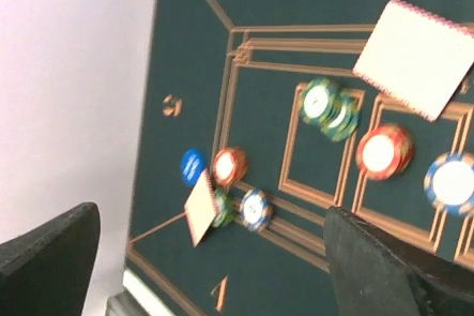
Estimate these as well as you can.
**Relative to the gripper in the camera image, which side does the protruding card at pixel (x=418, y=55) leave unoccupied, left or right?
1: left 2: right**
1

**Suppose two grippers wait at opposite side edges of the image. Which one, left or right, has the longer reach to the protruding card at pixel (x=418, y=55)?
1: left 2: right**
1

